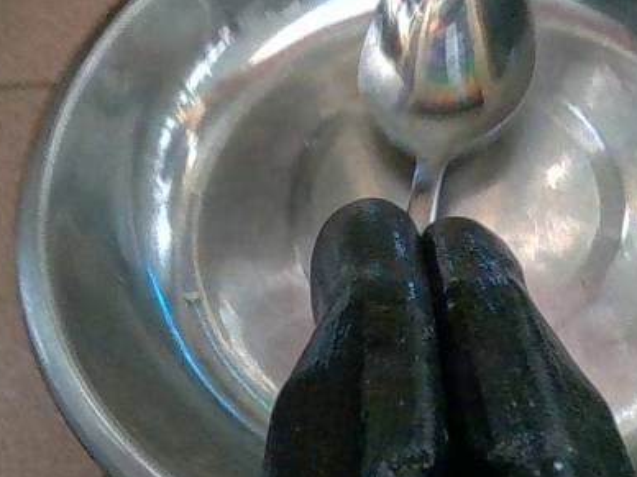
Which is farther out, the surface at <301, 228> or the surface at <143, 431>?
Answer:
The surface at <301, 228> is the more distant one.
I'd like the distance from the camera to the surface at <82, 227>.
Answer:
That's 13.8 centimeters.
Which of the surface at <522, 431> or the surface at <110, 225> is the shorter distance from the camera?
Answer:
the surface at <522, 431>
Is the surface at <501, 367> farther from the camera than the surface at <274, 202>, or is it the other way around?
Answer:
The more distant is the surface at <274, 202>.
Tell me the distance between the surface at <110, 225> and the surface at <82, 227>.
Answer:
I get 0.7 centimeters.
What's the straight distance from the surface at <501, 367> over to the surface at <143, 431>?
Answer:
It's about 7.1 centimeters.
